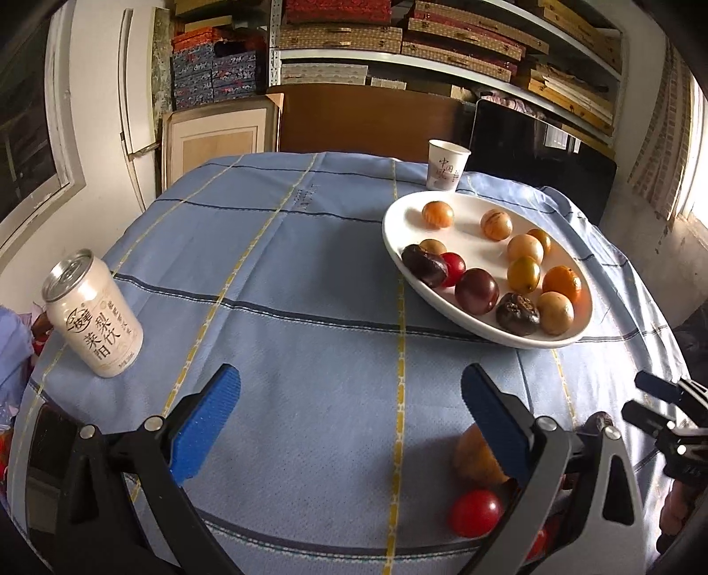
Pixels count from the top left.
Find the real distance, not the image one, between the spot at pixel (524, 243) and the smooth white plate seen at (398, 212).
(A) 15.1 cm
(B) 58.0 cm
(C) 7.7 cm
(D) 29.6 cm
(A)
Find the real distance, not the image one, between the spot at pixel (556, 302) and the spot at pixel (378, 458).
(A) 11.6 cm
(B) 20.1 cm
(C) 34.8 cm
(B)
Find the real distance, not the image one, between the spot at pixel (429, 85) and the spot at pixel (498, 403).
(A) 139.2 cm
(B) 241.5 cm
(A)
